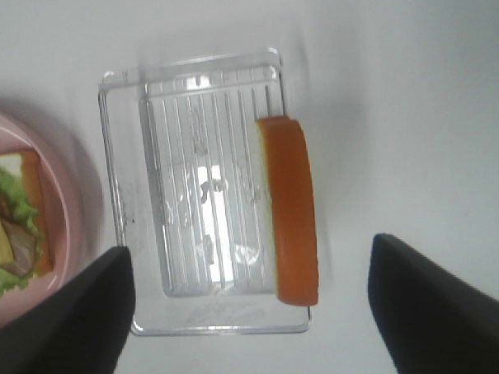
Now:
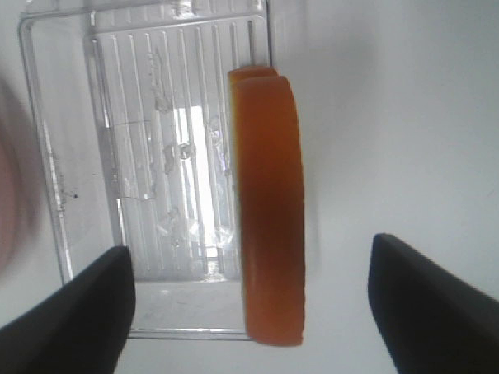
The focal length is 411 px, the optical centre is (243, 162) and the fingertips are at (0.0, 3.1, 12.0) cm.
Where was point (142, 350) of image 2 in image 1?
[186, 345]
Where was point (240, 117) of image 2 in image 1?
[267, 144]
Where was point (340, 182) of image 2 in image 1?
[344, 209]
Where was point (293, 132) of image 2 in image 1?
[304, 153]
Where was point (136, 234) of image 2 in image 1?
[178, 254]
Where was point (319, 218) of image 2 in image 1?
[330, 242]
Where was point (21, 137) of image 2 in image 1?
[86, 178]
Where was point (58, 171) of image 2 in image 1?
[122, 200]
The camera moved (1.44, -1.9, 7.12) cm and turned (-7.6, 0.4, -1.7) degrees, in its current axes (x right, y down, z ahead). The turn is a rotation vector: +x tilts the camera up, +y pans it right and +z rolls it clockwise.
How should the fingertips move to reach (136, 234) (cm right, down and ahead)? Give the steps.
In image 1: (178, 254)
Lens distortion: small
Corrected for the turn = (178, 254) rotated by (7.6, -0.4, 1.7) degrees = (175, 196)
Disparity in x = 175 - 136 = 39 px
Pixels from centre = 175 - 243 = -68 px
Depth = (focal length * move right - pixels from centre * move ahead) / disparity = (411 * 1.44 - (-68) * 7.12) / 39 = (591.84 - (-484.16)) / 39 = 1076 / 39 = 27.6 cm
Right of the camera = (x - centre x) * depth / focal length = (136 - 243) * 27.6 / 411 = -7.2 cm
Down from the camera = (y - centre y) * depth / focal length = (234 - 162) * 27.6 / 411 = 4.8 cm
Offset = (right, down, depth) - fingertips = (-7.2, 4.8, 27.6) - (0.0, 3.1, 12.0) = (-7.2, 1.7, 15.6) cm
Would closing now pinch that exact spot? no
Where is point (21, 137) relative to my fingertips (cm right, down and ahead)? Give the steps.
In image 1: (86, 178)
Lens distortion: small
Corrected for the turn = (86, 178) rotated by (7.6, -0.4, 1.7) degrees = (82, 119)
Disparity in x = 82 - 21 = 61 px
Pixels from centre = 82 - 243 = -161 px
Depth = (focal length * move right - pixels from centre * move ahead) / disparity = (411 * 1.44 - (-161) * 7.12) / 61 = (591.84 - (-1146.32)) / 61 = 1738.16 / 61 = 28.5 cm
Right of the camera: about -15.2 cm
Down from the camera: about -1.8 cm
Offset = (right, down, depth) - fingertips = (-15.2, -1.8, 28.5) - (0.0, 3.1, 12.0) = (-15.2, -4.9, 16.5) cm
Would closing now pinch that exact spot? no
